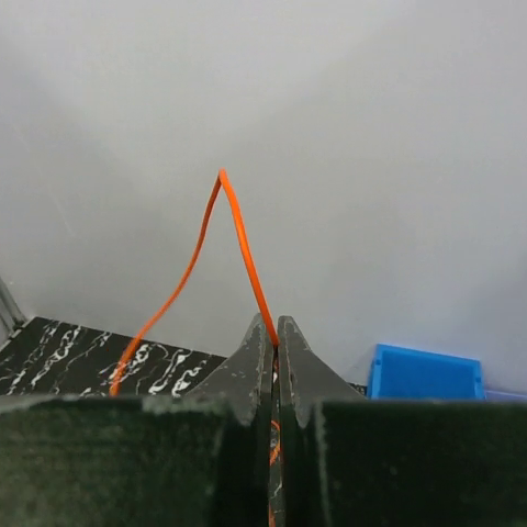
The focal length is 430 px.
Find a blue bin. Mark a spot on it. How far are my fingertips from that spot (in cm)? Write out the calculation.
Where the fingertips would meet: at (274, 324), depth ≈ 14.9 cm
Blue bin: at (403, 373), depth ≈ 67.3 cm
Forward = object depth - fingertip depth = 67.3 - 14.9 = 52.4 cm
Right of the fingertips ≈ 19.6 cm
Down from the fingertips ≈ 14.6 cm
Straight-line distance = √(forward² + right² + down²) = √(52.4² + 19.6² + 14.6²) = 57.8 cm
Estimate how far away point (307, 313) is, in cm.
67.1
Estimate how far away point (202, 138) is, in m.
0.533
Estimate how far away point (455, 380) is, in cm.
65.3
